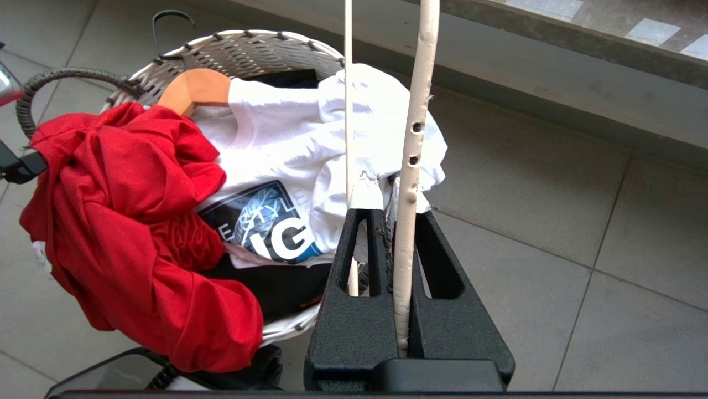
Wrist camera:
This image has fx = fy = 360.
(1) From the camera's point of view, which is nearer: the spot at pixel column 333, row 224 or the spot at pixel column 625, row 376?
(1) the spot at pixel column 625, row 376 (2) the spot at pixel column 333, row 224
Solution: 2
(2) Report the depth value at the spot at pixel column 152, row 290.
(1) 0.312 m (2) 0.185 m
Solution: 1
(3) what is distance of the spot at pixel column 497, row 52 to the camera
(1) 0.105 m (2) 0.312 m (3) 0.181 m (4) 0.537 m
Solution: 4
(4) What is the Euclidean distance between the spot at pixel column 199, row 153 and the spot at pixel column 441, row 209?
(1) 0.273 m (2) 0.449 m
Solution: 2
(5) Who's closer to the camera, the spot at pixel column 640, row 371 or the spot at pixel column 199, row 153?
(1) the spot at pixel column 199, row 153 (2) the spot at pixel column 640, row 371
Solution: 1
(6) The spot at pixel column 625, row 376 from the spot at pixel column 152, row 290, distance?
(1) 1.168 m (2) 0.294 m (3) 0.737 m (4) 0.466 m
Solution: 3
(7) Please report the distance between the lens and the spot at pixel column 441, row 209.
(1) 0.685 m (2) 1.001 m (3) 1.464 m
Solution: 1
